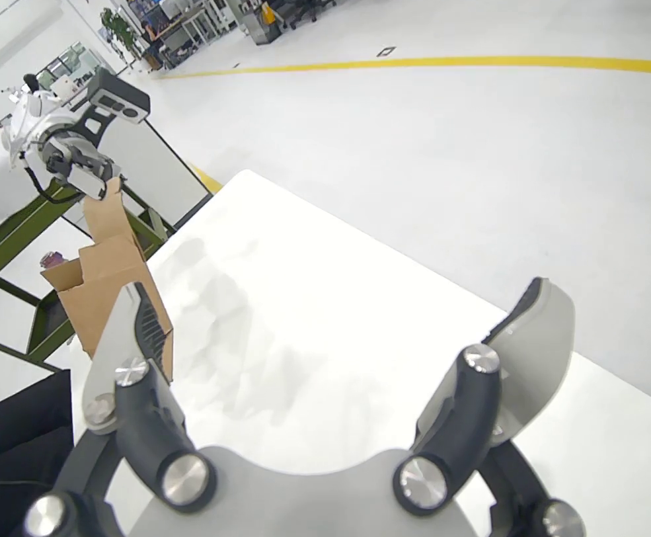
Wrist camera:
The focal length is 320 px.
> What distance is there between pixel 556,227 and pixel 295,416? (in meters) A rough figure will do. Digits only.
1.06
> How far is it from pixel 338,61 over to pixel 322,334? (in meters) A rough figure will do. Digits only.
2.84
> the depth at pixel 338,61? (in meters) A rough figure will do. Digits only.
2.57
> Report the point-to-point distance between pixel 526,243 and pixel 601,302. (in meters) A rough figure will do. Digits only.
0.28
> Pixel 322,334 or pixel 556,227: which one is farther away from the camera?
pixel 556,227
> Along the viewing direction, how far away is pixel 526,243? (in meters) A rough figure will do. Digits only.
1.02
